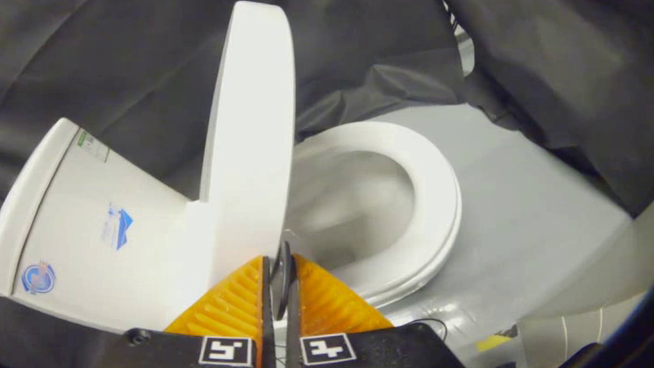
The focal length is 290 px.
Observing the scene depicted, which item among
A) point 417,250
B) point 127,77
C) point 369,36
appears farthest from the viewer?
point 369,36

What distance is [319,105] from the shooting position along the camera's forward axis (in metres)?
1.088

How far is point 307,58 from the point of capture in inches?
35.72

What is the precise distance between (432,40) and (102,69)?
1128mm

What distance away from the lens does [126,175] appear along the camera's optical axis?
1.442 feet

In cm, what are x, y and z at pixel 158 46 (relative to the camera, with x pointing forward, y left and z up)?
(65.6, 49.8, 46.5)

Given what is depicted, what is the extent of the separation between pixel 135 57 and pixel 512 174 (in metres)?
1.224

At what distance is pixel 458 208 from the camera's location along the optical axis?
38.0 centimetres

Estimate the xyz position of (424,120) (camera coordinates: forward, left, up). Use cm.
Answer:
(97.8, -36.1, 24.8)

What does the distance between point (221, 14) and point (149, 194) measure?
644 millimetres

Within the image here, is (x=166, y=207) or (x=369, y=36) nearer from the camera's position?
(x=166, y=207)

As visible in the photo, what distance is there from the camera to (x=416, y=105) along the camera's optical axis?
1031mm

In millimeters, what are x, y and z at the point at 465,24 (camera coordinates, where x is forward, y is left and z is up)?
(589, -402, 459)

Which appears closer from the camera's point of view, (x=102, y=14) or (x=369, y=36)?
(x=102, y=14)

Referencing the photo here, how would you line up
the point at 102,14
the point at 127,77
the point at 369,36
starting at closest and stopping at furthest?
the point at 102,14 → the point at 127,77 → the point at 369,36

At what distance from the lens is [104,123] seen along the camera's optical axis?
2.451ft

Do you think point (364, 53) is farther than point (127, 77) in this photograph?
Yes

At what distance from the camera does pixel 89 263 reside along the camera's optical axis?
288 millimetres

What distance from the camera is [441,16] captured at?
75.7 cm

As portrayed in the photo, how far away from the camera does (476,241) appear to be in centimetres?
68.9

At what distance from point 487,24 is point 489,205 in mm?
547

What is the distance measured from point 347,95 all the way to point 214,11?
2.046ft

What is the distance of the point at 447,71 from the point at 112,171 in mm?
1149
